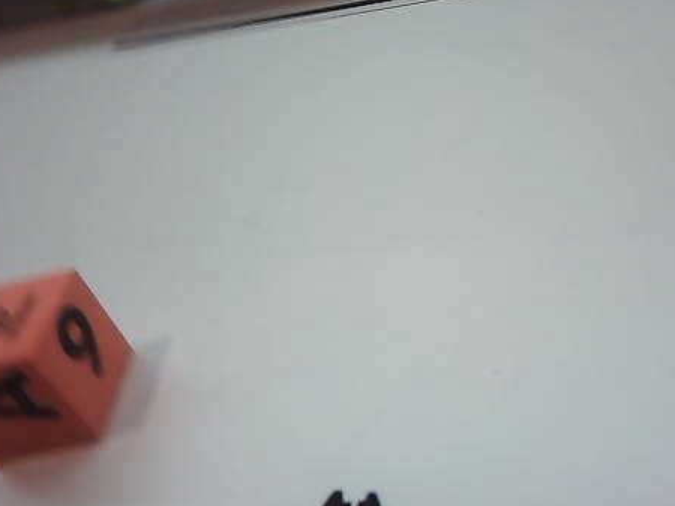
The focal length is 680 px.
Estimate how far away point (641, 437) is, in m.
0.220
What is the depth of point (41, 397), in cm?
25.9
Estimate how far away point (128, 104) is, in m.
0.554
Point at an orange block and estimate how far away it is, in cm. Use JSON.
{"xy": [32, 364], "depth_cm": 25.0}
